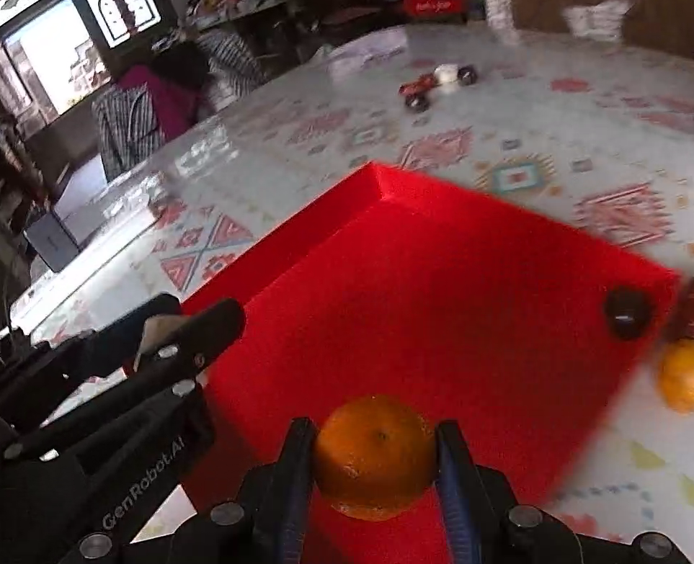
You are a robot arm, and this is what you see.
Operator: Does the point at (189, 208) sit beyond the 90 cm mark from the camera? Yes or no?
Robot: no
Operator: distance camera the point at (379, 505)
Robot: Around 10 cm.
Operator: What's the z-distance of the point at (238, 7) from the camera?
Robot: Roughly 347 cm.
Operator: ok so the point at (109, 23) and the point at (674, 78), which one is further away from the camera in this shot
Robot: My answer is the point at (109, 23).
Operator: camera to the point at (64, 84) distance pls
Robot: About 382 cm from the camera.
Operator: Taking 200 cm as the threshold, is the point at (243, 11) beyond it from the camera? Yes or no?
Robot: yes
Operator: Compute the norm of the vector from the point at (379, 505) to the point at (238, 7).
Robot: Somewhere around 440 cm.
